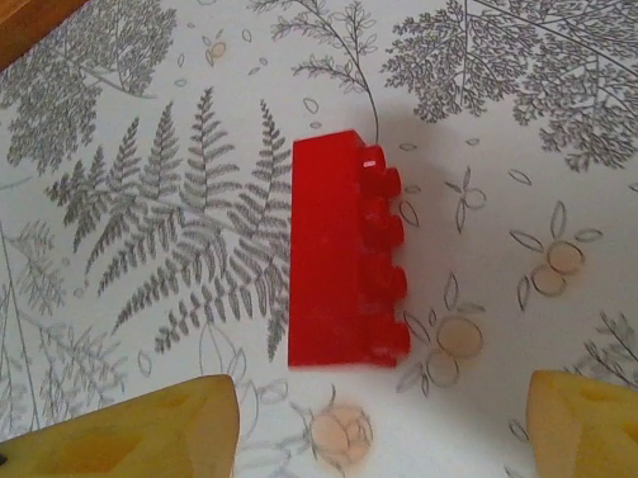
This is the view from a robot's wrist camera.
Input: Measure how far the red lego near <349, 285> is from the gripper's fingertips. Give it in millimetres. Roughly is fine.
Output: 36 mm
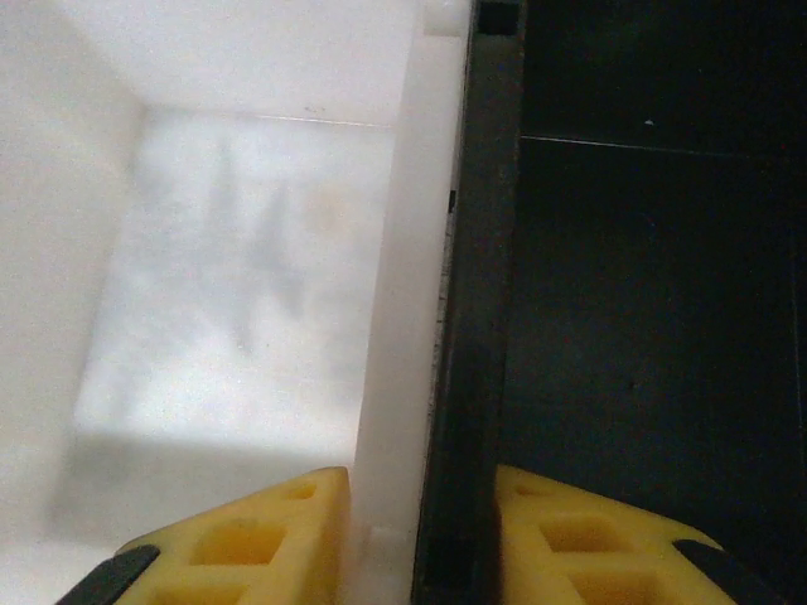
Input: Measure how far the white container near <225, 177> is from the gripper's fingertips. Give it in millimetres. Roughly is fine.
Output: 125 mm
